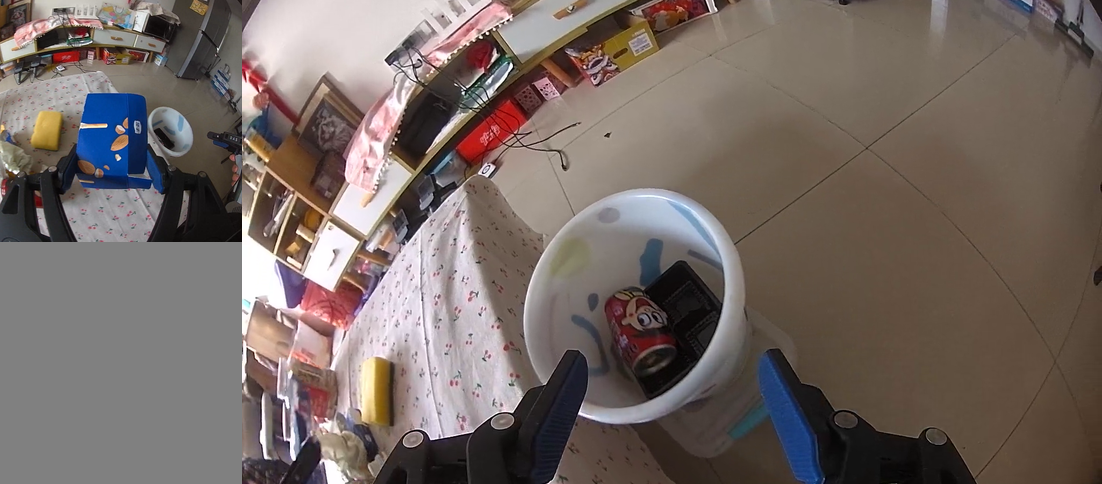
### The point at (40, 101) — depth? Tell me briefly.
Looks like 26.8 cm.

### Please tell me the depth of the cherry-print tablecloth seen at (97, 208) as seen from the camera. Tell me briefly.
16.7 cm, roughly.

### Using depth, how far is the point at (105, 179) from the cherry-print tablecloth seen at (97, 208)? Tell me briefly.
approx 14.5 cm

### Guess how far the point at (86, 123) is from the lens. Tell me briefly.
Roughly 10.8 cm from the viewpoint.

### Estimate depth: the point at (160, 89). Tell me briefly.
The point at (160, 89) sits about 106.6 cm away.

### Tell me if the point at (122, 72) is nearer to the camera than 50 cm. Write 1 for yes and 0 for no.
0

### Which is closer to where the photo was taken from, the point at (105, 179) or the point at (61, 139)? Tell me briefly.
The closer one is the point at (105, 179).

